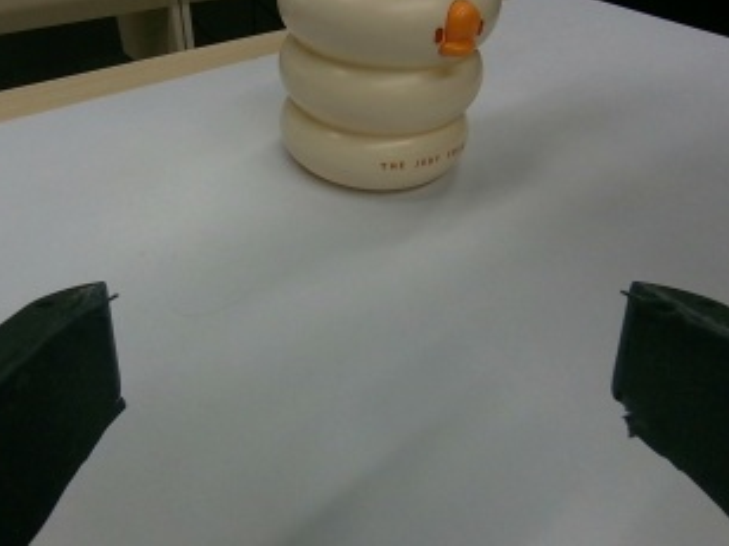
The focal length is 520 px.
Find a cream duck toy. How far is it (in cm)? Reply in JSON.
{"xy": [377, 55], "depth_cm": 22.1}
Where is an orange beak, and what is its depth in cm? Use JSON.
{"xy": [465, 24], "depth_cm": 21.0}
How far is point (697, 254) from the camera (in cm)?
24.6
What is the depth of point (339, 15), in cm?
21.5
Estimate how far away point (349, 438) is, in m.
0.173
